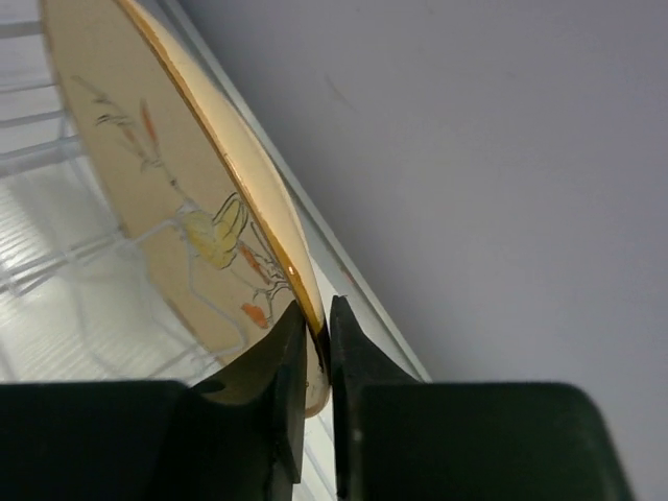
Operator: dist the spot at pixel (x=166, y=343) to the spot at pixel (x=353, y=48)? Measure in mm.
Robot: 252 mm
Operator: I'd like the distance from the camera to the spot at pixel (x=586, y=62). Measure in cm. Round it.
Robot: 22 cm
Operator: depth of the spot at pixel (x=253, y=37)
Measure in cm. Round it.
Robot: 34 cm
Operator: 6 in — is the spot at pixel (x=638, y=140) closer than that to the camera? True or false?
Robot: false
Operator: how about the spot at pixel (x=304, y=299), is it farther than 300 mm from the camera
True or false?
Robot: false
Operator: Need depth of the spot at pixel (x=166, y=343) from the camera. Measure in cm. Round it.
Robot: 29 cm
